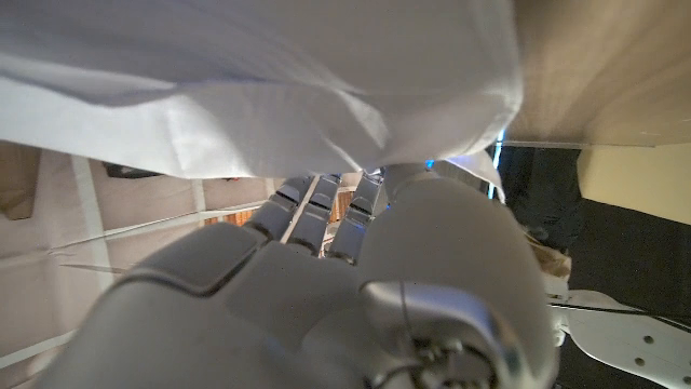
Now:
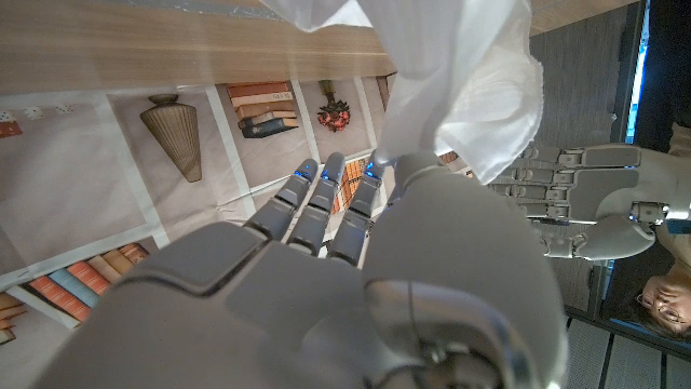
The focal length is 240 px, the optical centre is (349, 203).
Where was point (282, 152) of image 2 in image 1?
[157, 196]
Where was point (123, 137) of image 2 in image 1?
out of view
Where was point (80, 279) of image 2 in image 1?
out of view
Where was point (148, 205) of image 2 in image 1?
out of view
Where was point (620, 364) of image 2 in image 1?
out of view
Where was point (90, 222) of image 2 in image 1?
out of view
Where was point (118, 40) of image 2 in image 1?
out of view
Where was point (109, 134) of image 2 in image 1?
out of view
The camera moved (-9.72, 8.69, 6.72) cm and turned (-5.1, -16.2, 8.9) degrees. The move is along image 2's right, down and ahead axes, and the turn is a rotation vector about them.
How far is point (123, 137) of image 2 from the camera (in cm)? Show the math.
Same point in image 1: out of view, so can't triangulate
Depth ≈ 36.2 cm
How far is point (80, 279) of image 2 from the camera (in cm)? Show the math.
Same point in image 1: out of view, so can't triangulate
Depth ≈ 35.6 cm
